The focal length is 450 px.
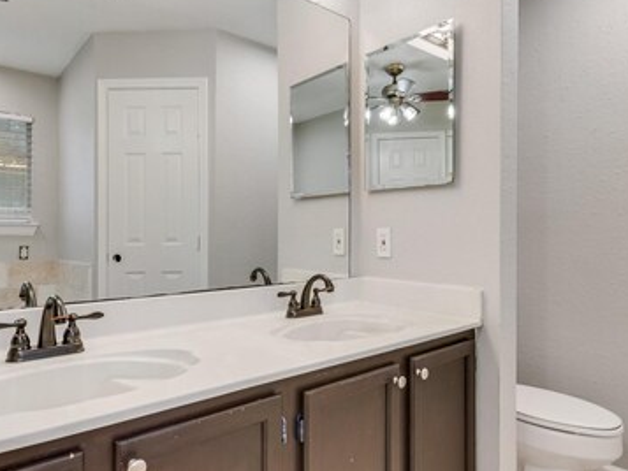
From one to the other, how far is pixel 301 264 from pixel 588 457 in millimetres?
1249

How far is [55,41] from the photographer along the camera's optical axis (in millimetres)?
1290

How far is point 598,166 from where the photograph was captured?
2.00 meters

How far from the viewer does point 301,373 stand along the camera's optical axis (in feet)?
3.34

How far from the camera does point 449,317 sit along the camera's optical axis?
1540mm

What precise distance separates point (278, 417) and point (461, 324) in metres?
0.73

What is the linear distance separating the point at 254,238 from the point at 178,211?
293mm

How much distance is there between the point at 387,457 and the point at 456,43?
1351 mm

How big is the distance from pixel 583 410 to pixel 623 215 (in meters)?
0.86

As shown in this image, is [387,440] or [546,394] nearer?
[387,440]

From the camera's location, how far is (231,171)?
1.62 metres

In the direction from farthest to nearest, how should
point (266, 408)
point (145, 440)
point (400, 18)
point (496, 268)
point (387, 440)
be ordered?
point (400, 18)
point (496, 268)
point (387, 440)
point (266, 408)
point (145, 440)

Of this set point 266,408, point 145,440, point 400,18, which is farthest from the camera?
point 400,18

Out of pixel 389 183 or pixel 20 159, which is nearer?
pixel 20 159

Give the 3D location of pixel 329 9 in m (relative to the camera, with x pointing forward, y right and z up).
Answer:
(1.84, 0.07, 0.93)

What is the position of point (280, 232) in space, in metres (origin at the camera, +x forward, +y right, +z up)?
(1.74, -0.13, 0.01)

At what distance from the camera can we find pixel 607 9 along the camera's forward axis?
1.97m

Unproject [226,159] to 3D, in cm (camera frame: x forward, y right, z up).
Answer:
(161, -31, 27)

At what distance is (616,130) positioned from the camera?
1946 mm

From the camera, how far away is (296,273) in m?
1.76

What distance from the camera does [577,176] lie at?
6.81 feet

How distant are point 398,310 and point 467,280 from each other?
0.97ft

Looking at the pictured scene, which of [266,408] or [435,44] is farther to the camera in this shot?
[435,44]
